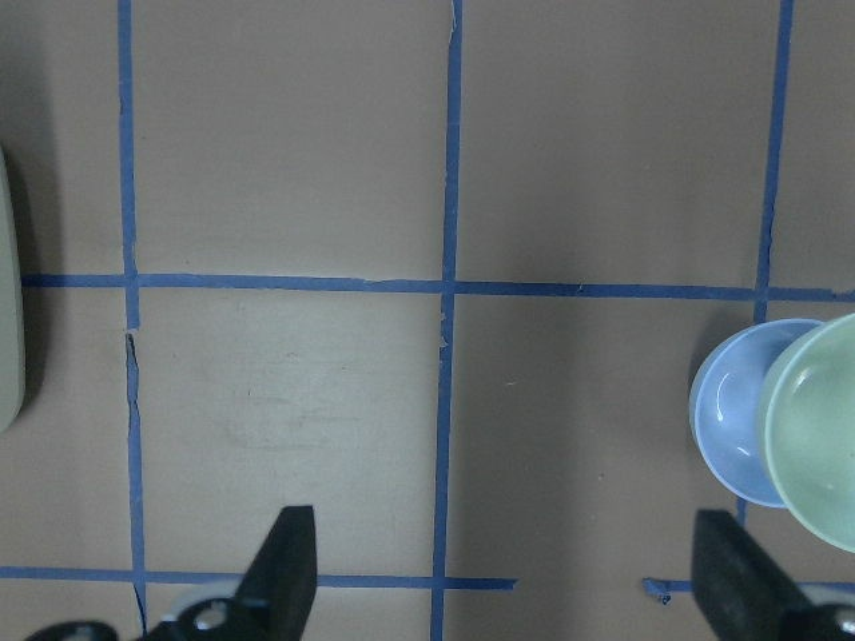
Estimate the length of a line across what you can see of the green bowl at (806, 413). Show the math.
Physical span ≈ 12.4 cm
Edge pixels: (805, 334), (805, 525)
Span in the image = 525 - 334 = 191 px
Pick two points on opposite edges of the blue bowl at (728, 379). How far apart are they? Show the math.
Physical span ≈ 12.0 cm
Edge pixels: (728, 488), (763, 323)
Span in the image = √((763 - 728)² + (488 - 323)²) = 169 px
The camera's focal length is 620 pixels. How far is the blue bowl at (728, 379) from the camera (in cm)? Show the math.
Depth = focal length · physical span / span in the image = 620 · 12.0 / 169 = 44.0 cm
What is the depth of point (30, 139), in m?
0.46
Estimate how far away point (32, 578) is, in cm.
50.4
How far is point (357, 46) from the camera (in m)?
0.45
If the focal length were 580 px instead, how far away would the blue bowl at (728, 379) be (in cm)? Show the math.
Depth = focal length · physical span / span in the image = 580 · 12.0 / 169 = 41.2 cm
